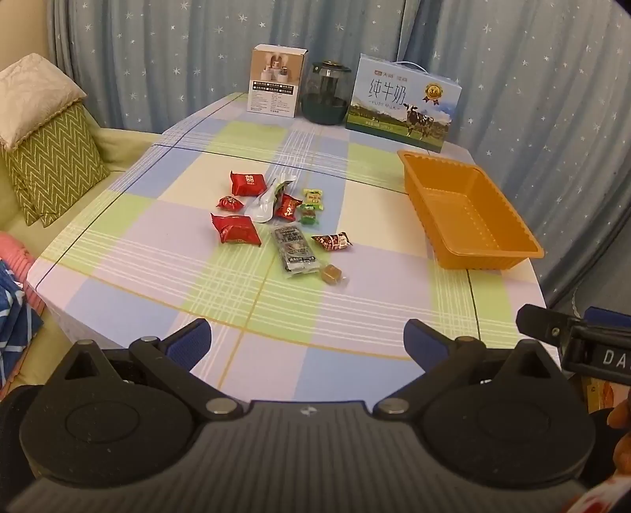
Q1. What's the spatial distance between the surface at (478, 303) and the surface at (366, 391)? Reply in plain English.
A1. About 22.7 centimeters apart.

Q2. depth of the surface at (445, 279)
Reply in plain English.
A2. 40.5 centimeters, roughly.

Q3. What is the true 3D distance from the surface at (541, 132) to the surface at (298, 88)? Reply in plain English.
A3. Straight line: 92.5 centimeters.

